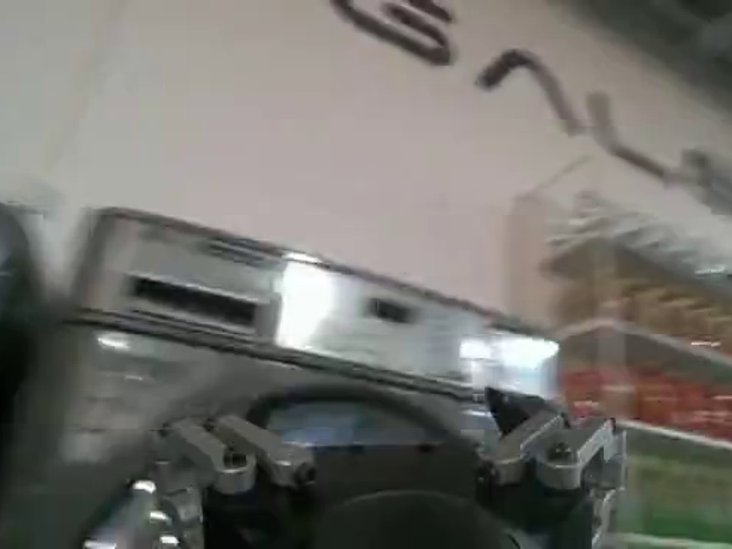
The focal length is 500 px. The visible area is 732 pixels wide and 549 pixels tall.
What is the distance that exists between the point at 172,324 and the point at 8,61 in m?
1.405

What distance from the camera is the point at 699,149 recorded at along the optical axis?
3.255 meters

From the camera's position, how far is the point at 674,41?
3.540 metres

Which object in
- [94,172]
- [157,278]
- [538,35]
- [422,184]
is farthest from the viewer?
[538,35]

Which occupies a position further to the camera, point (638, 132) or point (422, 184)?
point (638, 132)

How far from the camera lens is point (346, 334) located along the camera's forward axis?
598 millimetres

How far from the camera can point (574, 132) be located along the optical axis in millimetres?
2602

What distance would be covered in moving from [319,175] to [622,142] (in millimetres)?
1942

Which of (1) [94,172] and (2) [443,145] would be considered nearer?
(1) [94,172]

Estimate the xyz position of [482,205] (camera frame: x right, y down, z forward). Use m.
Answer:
(0.492, -0.293, 2.108)

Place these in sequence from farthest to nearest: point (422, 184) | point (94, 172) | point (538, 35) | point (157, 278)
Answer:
point (538, 35) → point (422, 184) → point (94, 172) → point (157, 278)

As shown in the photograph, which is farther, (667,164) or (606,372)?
(667,164)

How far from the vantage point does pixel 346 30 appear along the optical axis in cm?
209.1

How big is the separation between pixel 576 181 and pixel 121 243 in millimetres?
2382

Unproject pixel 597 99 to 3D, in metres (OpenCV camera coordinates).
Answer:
(1.305, -0.988, 2.810)

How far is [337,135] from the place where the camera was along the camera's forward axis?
6.183ft

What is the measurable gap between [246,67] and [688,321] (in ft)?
6.529

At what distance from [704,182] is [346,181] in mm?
2596

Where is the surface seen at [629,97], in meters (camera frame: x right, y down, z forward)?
(1.592, -1.064, 3.000)

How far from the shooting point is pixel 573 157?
99.53 inches

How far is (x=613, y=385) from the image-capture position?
1574 millimetres

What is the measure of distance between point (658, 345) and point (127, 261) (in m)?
1.861

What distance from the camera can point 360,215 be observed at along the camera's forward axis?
1.807m
